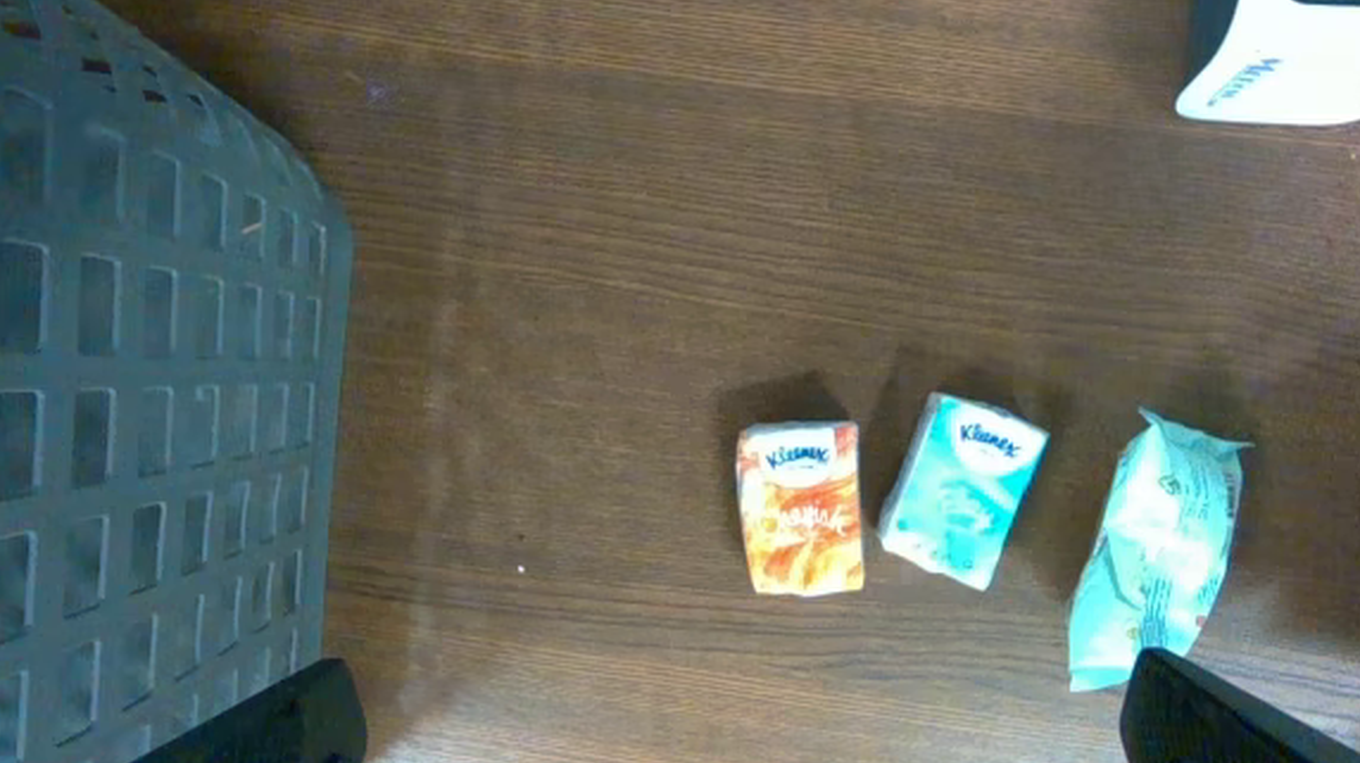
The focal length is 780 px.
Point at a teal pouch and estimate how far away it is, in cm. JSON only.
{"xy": [1151, 581], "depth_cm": 32.4}
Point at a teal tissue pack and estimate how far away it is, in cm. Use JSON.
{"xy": [976, 448], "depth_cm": 33.8}
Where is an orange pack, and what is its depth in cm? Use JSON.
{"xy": [797, 457], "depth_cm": 34.5}
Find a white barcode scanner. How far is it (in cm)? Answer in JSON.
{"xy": [1304, 58], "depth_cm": 30.0}
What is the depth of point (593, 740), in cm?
38.4
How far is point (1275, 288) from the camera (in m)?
0.358
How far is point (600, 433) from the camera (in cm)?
37.5
